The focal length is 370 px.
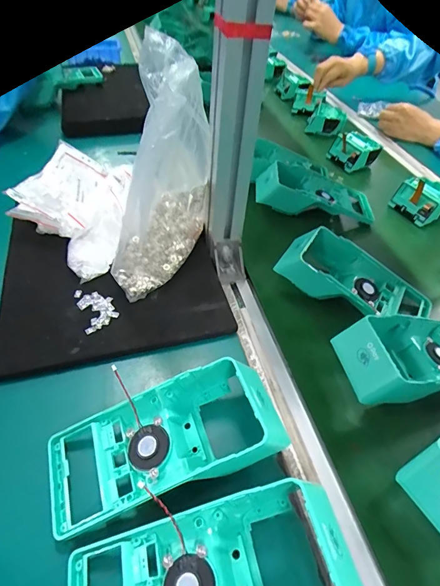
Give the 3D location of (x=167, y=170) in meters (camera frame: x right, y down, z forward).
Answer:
(-0.056, -0.132, 0.396)

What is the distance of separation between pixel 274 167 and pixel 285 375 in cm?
34.8

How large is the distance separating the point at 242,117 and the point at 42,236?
1.060ft

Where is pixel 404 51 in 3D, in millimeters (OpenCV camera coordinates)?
(436, -570, 865)

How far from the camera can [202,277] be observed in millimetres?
450

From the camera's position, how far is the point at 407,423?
35.7 cm

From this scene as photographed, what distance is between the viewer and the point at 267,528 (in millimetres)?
285

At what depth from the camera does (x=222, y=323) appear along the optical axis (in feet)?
1.335

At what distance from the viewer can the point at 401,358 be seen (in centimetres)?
40.5

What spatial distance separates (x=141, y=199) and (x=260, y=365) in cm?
20.9

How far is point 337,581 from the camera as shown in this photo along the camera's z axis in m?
0.218

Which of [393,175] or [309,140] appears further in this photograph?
[309,140]

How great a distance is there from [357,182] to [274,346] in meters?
0.449

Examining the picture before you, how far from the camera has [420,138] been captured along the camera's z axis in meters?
0.779

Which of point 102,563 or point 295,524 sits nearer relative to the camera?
point 102,563

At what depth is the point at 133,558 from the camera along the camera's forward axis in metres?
0.250

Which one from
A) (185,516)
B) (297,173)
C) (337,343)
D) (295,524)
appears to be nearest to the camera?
(185,516)

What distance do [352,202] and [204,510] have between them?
1.724 ft

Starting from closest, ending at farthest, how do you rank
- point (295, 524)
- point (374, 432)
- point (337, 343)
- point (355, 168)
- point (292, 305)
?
point (295, 524), point (374, 432), point (337, 343), point (292, 305), point (355, 168)

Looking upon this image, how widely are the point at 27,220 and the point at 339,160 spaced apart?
564mm

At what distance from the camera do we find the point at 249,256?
519 millimetres

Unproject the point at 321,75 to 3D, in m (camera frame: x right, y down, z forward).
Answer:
(0.240, -0.512, 0.863)

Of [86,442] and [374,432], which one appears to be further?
[374,432]
